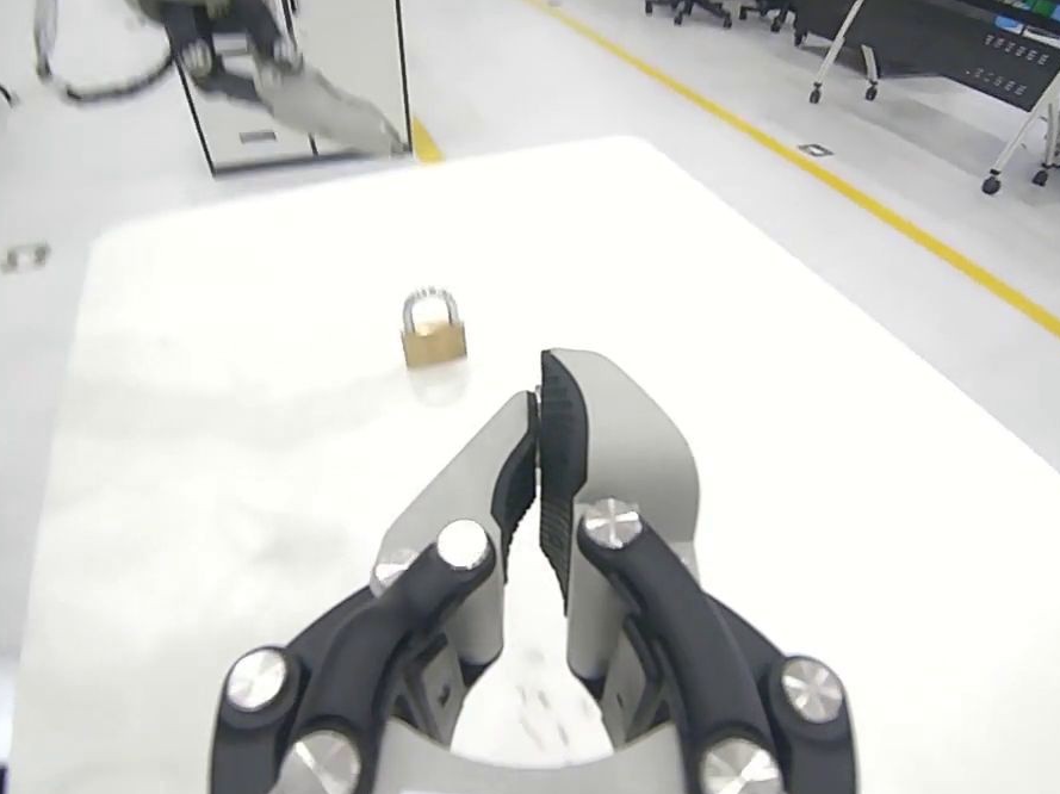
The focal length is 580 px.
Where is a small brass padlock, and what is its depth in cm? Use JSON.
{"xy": [433, 330], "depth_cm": 39.6}
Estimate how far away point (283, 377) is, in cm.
40.9
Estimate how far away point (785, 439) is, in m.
0.36
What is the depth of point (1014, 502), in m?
0.33
